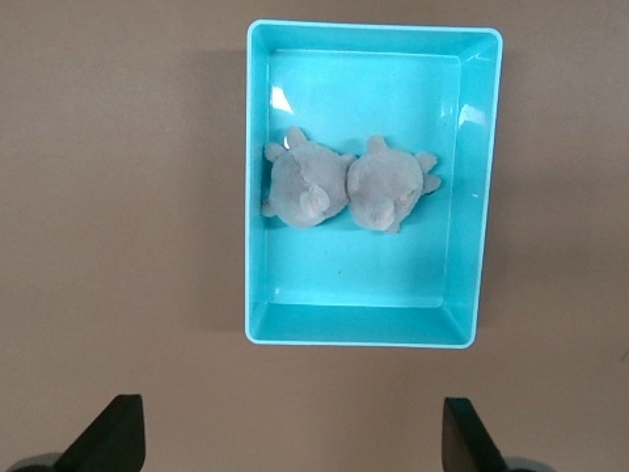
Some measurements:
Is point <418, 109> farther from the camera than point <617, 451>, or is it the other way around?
Point <617, 451>.
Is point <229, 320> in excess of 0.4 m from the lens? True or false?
True.
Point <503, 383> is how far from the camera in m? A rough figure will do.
0.65 m.
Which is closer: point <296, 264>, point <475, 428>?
Point <475, 428>.
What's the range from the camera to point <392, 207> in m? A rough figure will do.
0.52 m.
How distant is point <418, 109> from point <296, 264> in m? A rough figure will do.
0.23 m.
